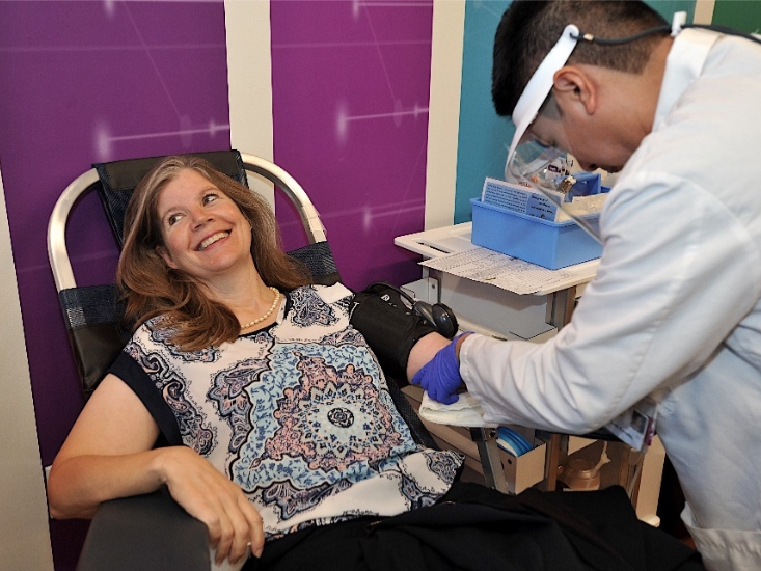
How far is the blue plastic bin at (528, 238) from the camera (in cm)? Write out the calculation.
Endpoints: (472, 224), (601, 254)
Physical span ≈ 37.0 cm
Span in pixels = √((601 − 472)² + (254 − 224)²) = 132 px
Focal length ≈ 780 px
Distance = focal length × physical span / span in pixels = 780 × 37.0 / 132 = 218.6 cm
